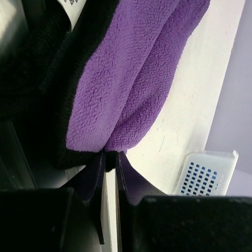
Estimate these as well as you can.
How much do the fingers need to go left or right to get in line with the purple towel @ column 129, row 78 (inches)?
right by 0.5 in

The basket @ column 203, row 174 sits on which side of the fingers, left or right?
right

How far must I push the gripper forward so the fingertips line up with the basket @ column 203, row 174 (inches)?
5.7 in

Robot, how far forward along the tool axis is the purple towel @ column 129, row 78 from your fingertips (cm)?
2.7 cm

